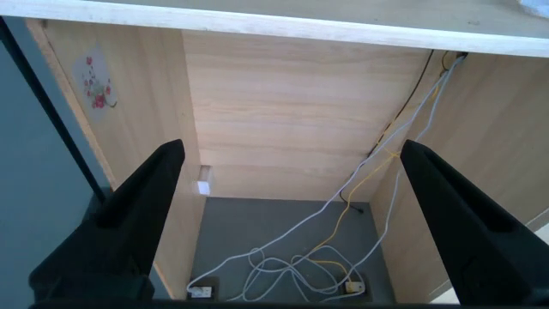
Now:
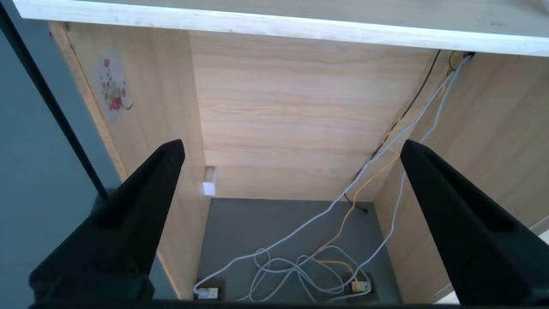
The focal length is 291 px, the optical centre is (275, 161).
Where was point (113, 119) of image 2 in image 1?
[97, 117]
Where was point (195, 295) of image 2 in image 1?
[188, 294]
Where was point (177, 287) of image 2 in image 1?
[170, 285]
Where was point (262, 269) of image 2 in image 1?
[256, 269]
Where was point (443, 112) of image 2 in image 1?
[436, 113]
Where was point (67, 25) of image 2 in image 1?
[44, 22]
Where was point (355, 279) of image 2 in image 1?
[349, 279]
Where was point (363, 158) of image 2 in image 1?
[358, 158]
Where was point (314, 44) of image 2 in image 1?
[307, 43]
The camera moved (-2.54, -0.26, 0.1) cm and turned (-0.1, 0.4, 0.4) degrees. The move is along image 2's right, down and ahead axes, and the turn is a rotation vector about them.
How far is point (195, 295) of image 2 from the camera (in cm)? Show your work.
Match in image 1: (188, 294)
Lens distortion: small
With the camera's turn undone = (188, 294) rotated by (0.1, -0.4, -0.4) degrees = (187, 294)
Parallax in x = 187 - 195 = -8 px, too small to triangulate
Estimated depth ≈ 96.0 cm
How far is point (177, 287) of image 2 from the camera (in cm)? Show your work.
Match in image 1: (170, 285)
Lens distortion: small
With the camera's turn undone = (170, 285) rotated by (0.1, -0.4, -0.4) degrees = (169, 285)
Parallax in x = 169 - 177 = -8 px, too small to triangulate
Estimated depth ≈ 73.4 cm
